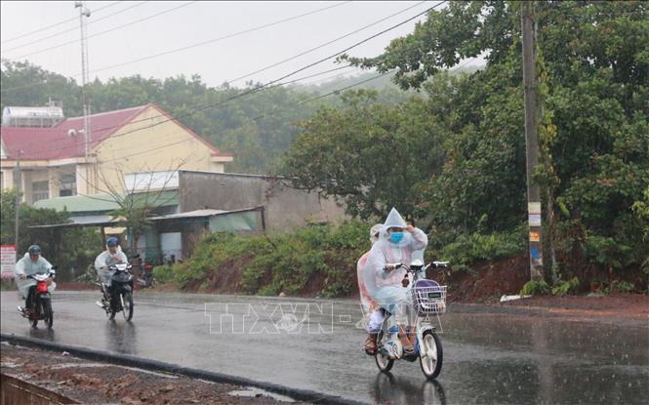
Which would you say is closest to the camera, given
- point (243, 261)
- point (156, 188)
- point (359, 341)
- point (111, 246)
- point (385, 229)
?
point (385, 229)

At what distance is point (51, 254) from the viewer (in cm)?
4972

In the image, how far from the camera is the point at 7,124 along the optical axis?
75375mm

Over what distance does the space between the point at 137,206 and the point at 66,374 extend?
34548 millimetres

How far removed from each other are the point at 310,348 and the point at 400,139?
19193 mm

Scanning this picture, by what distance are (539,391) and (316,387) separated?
8.01 feet

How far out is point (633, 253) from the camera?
1950 cm

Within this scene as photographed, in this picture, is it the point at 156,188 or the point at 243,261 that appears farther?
the point at 156,188

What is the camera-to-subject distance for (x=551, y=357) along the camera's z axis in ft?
37.0

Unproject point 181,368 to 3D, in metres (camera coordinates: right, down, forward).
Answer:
(-1.90, 2.19, 12.31)

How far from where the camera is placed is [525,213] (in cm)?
2272

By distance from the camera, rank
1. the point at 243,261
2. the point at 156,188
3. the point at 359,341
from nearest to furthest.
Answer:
1. the point at 359,341
2. the point at 243,261
3. the point at 156,188

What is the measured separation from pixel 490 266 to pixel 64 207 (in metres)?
34.3

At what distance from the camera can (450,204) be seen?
2378 cm

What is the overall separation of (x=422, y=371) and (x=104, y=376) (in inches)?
167

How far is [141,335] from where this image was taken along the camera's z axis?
655 inches

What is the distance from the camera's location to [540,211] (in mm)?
19688

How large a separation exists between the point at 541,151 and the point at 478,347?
8.19m

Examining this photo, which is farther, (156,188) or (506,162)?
(156,188)

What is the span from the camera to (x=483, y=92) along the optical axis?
24781 mm

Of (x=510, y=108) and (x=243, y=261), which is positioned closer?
(x=510, y=108)

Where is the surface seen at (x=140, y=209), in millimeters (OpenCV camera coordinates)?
(-8493, 315, 42906)

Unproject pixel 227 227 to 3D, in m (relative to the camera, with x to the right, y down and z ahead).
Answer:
(-4.37, 1.15, 42.16)
